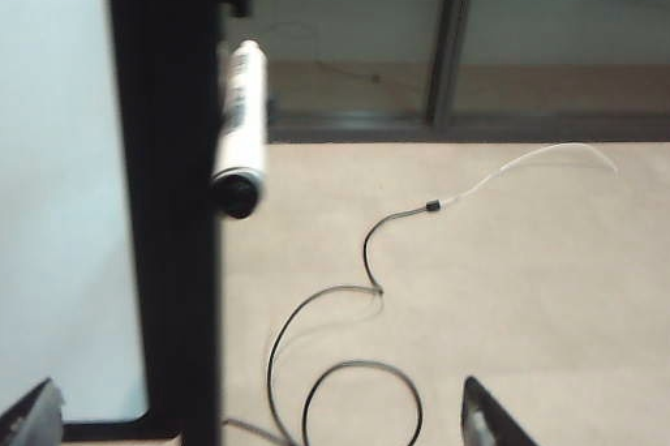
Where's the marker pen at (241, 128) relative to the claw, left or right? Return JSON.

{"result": "left"}

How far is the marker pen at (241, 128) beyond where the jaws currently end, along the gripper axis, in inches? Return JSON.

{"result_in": 4.7}

